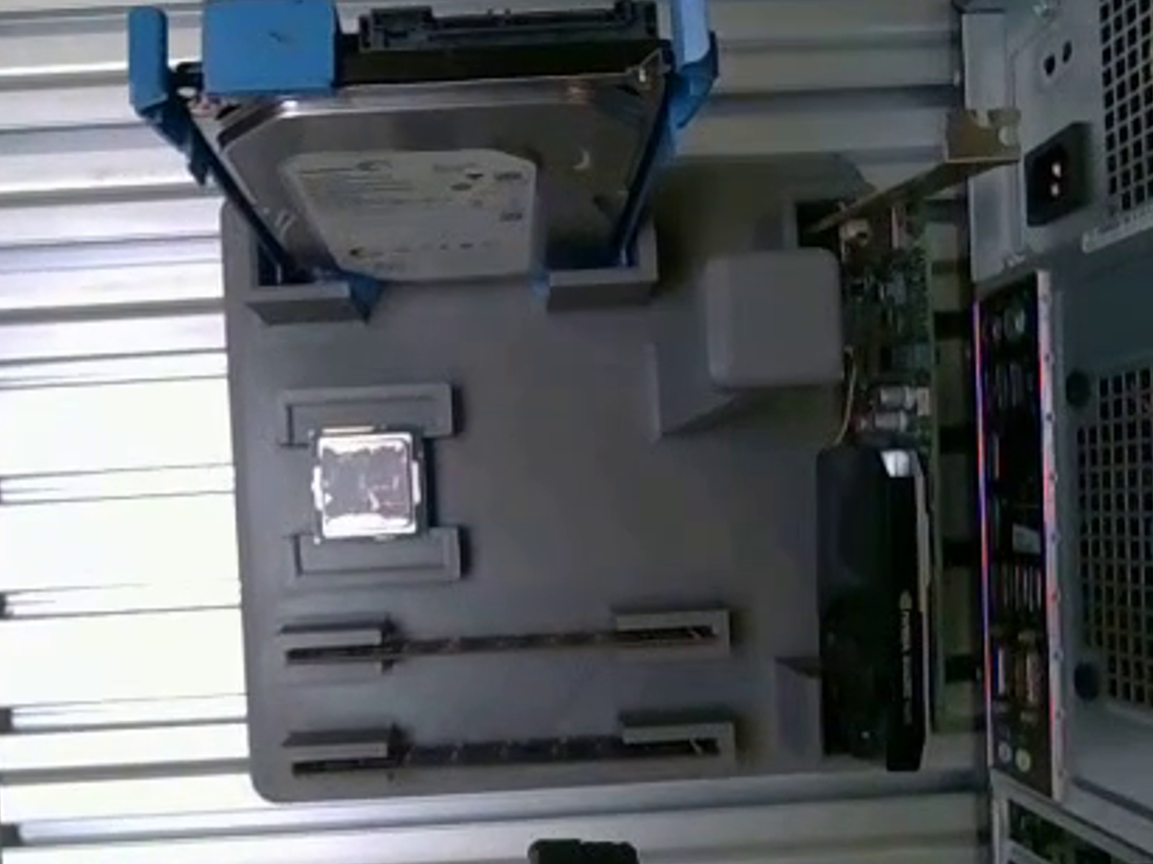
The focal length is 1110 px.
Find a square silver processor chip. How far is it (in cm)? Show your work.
Location: (366, 472)
Edges: (312, 487), (421, 482)
Size in the image = √((421 - 312)² + (487 - 482)²) = 109 px
Physical size ≈ 3.5 cm
Depth = focal length · physical size / size in the image = 1110 · 3.5 / 109 = 35.6 cm
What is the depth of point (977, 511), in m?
0.37
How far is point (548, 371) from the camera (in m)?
0.37
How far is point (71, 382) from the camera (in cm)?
37.7
